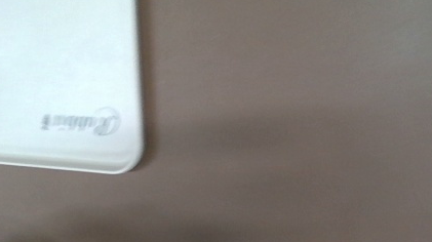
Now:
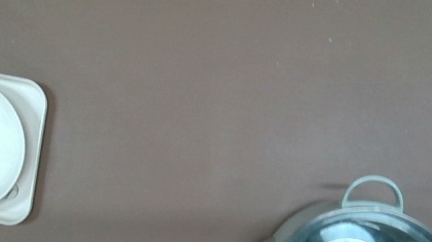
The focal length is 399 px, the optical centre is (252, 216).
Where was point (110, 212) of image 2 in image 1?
[269, 130]
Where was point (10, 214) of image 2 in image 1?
[115, 158]
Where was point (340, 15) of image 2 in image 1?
out of view
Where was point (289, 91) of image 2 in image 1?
out of view
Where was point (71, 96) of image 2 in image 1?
out of view
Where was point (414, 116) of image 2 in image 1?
out of view
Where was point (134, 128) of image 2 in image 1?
out of view
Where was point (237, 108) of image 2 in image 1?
out of view
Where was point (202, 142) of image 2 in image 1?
out of view
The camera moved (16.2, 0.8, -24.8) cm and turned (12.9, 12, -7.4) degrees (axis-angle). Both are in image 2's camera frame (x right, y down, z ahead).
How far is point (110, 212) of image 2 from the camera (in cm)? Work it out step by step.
Same point in image 1: (269, 130)
Lens distortion: small
Corrected for the turn = (269, 130) rotated by (-12.9, -12, 7.4) degrees = (190, 218)
Shift in x = 190 - 110 = 80 px
Pixels from centre = 190 - 252 = -62 px
Depth = (focal length * move right - pixels from centre * move ahead) / shift = (399 * 16.2 - (-62) * (-24.8)) / 80 = (6463.8 - 1537.6) / 80 = 4926.2 / 80 = 61.6 cm
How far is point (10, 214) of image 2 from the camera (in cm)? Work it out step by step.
Same point in image 1: (115, 158)
Lens distortion: small
Corrected for the turn = (115, 158) rotated by (-12.9, -12, 7.4) degrees = (19, 223)
Shift in x = 19 - 10 = 9 px, too small to triangulate
Estimated depth: about 60.9 cm
